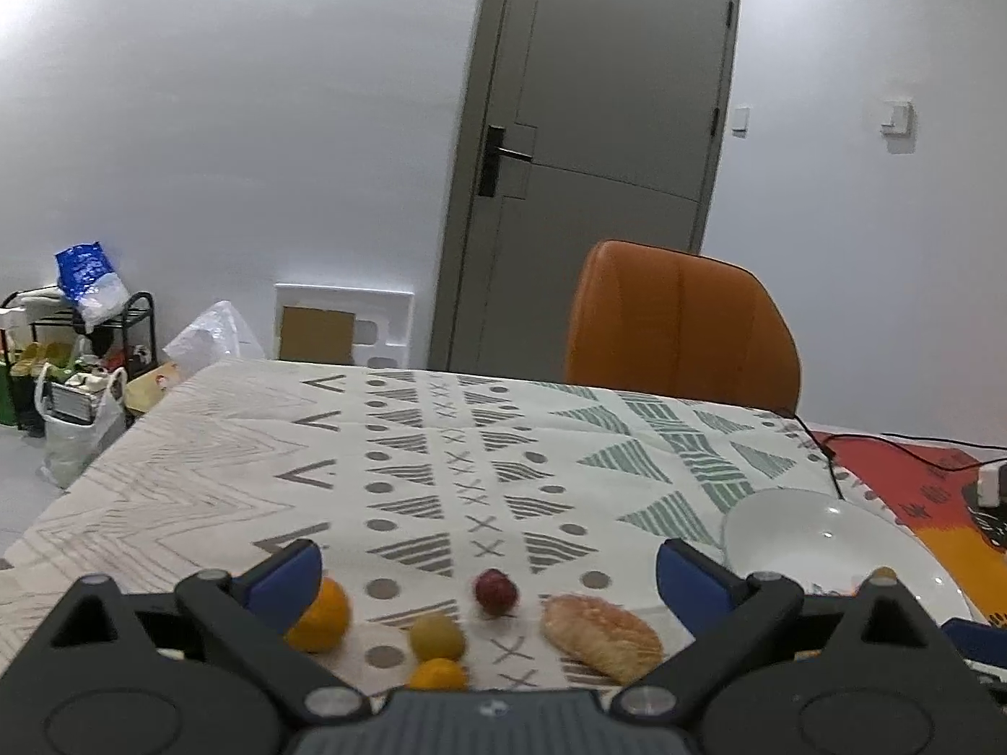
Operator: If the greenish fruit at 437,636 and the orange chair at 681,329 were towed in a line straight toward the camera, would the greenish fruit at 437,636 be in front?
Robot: Yes.
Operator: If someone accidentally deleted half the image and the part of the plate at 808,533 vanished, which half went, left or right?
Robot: Right.
